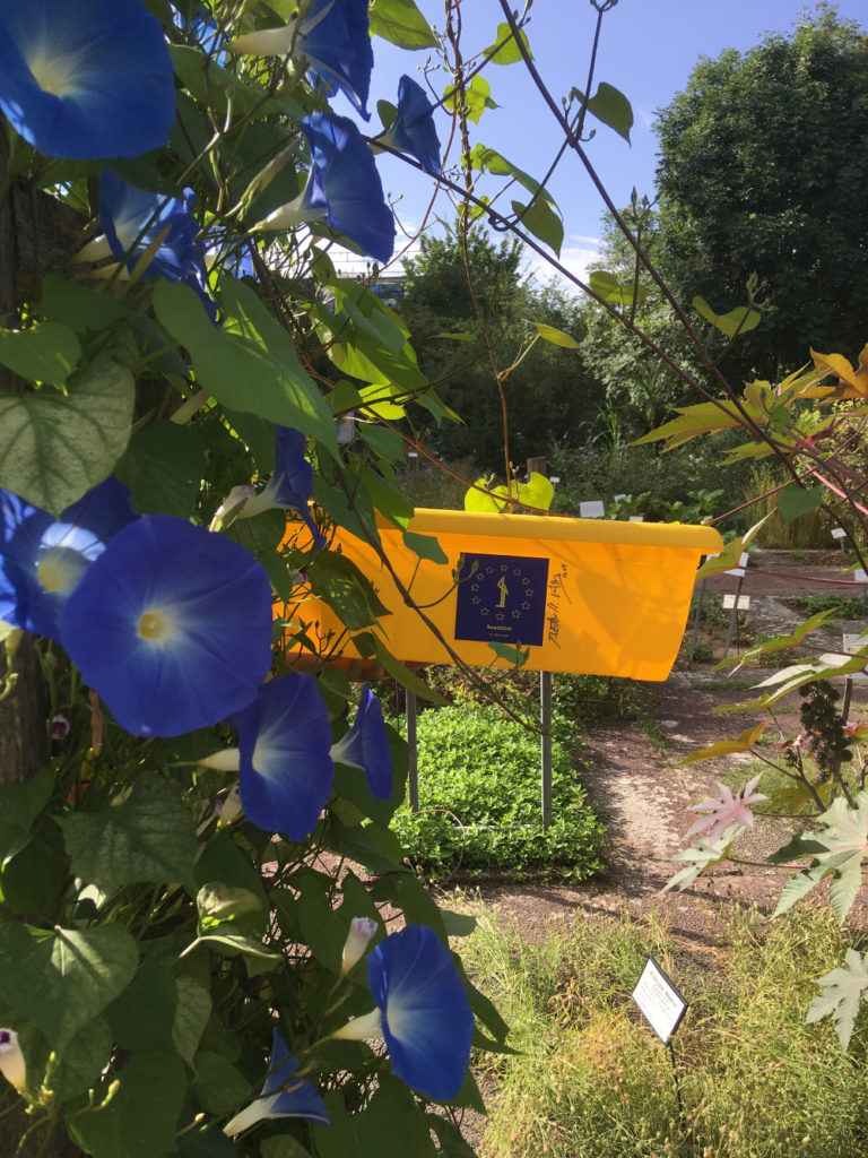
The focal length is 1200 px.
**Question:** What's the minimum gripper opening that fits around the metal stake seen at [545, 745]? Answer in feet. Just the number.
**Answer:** 0.1

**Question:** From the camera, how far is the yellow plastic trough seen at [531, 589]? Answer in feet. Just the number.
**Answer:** 8.1

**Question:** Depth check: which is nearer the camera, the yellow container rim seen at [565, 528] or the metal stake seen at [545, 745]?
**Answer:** yellow container rim

